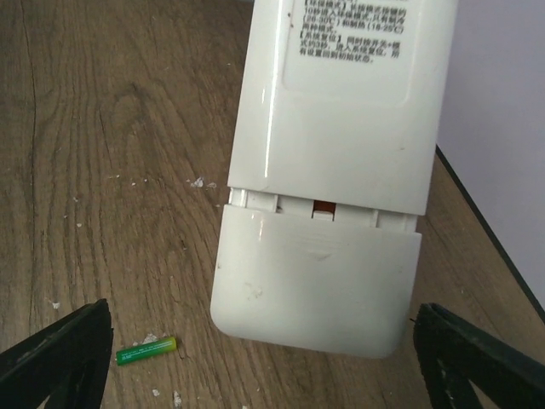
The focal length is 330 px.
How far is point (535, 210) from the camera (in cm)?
43.8
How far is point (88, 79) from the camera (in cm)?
37.0
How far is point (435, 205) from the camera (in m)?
0.450
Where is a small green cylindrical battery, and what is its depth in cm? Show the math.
Position in the image: (163, 345)
Edges: (117, 359), (175, 342)
Size in pixels = √((175 - 117)² + (359 - 342)²) = 60 px
Physical size ≈ 4.3 cm
Depth = focal length × physical size / size in pixels = 330 × 4.3 / 60 = 23.6 cm
